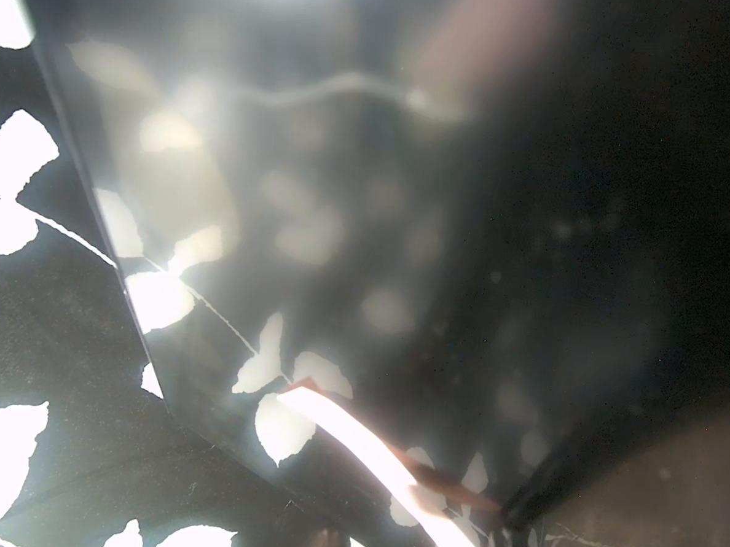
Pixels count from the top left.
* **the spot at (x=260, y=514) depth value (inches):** 18.1
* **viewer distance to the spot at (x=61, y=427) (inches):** 17.1
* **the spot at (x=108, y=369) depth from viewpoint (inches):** 18.0
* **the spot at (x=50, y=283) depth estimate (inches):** 18.1
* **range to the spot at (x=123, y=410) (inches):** 17.8
